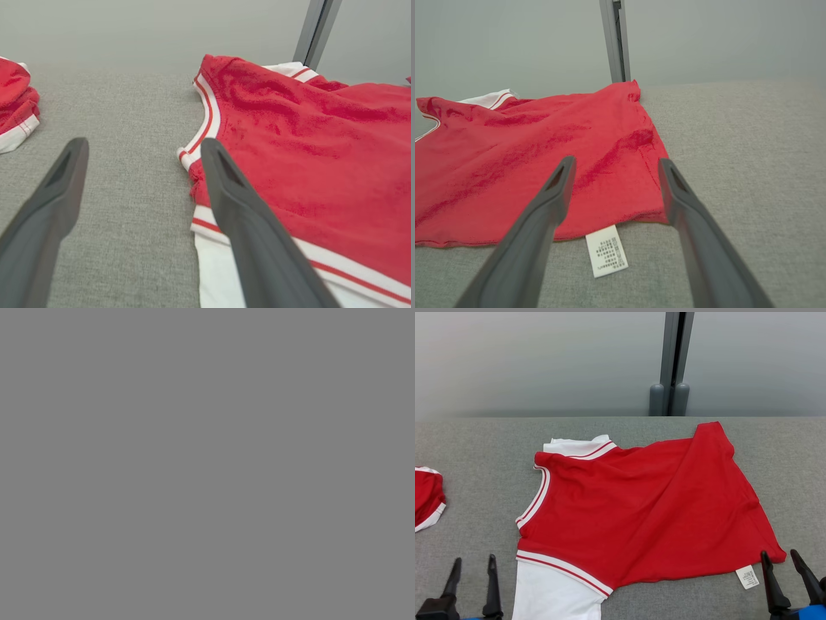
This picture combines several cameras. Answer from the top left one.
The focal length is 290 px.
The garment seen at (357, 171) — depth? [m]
roughly 0.259 metres

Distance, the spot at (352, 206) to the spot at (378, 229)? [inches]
roughly 0.8 inches

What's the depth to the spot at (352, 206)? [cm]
roughly 23.0 centimetres

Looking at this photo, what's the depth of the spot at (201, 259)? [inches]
roughly 7.3 inches

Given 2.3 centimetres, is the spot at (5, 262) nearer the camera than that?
nope

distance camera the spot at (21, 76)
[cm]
roughly 26.6 centimetres

